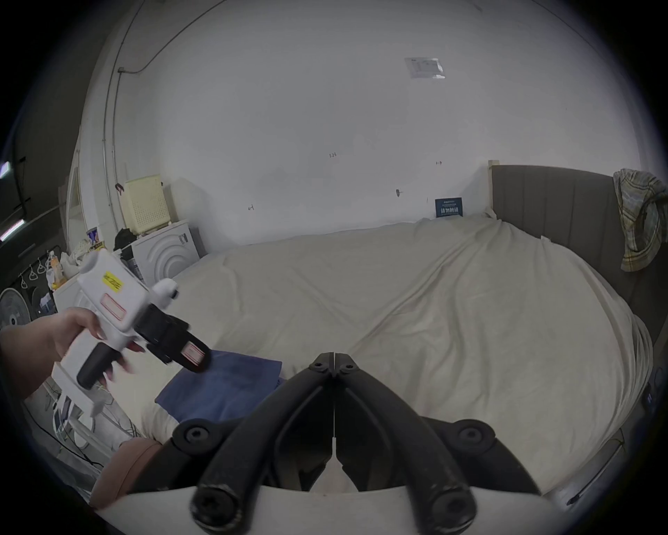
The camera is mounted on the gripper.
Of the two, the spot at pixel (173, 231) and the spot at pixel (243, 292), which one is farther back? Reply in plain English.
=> Of the spot at pixel (173, 231) and the spot at pixel (243, 292), the camera is farther from the spot at pixel (173, 231).
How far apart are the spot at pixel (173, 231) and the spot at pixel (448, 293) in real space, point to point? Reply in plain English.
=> The distance separating the spot at pixel (173, 231) and the spot at pixel (448, 293) is roughly 169.4 centimetres.
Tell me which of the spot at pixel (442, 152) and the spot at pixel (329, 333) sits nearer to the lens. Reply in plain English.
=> Checking the spot at pixel (442, 152) against the spot at pixel (329, 333), the one with less depth is the spot at pixel (329, 333).
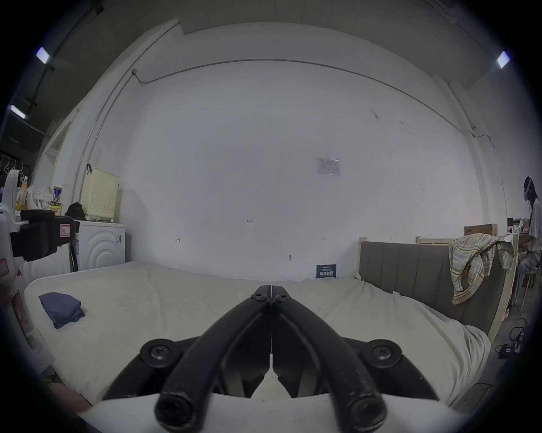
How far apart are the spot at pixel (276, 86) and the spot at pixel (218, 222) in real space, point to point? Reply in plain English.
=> The distance separating the spot at pixel (276, 86) and the spot at pixel (218, 222) is roughly 164.0 centimetres.
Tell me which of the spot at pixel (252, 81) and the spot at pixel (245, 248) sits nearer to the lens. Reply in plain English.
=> Checking the spot at pixel (252, 81) against the spot at pixel (245, 248), the one with less depth is the spot at pixel (245, 248).
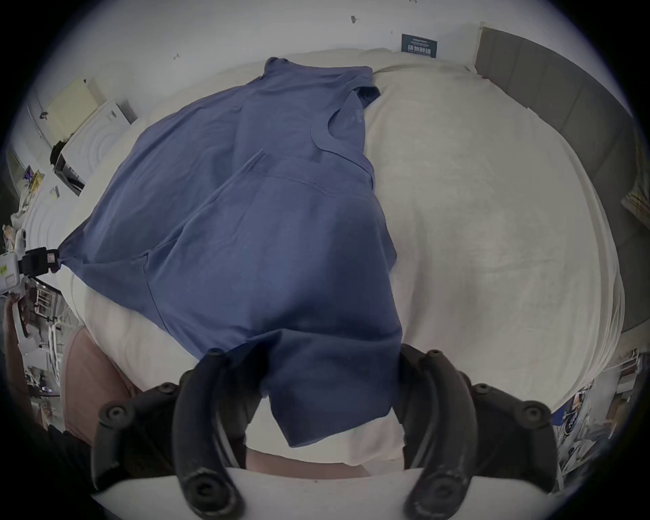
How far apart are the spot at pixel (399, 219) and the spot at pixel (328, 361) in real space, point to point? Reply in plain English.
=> The distance separating the spot at pixel (399, 219) and the spot at pixel (328, 361) is roughly 10.5 centimetres.
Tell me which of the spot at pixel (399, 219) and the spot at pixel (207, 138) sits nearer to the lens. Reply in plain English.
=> Checking the spot at pixel (399, 219) against the spot at pixel (207, 138), the one with less depth is the spot at pixel (399, 219).
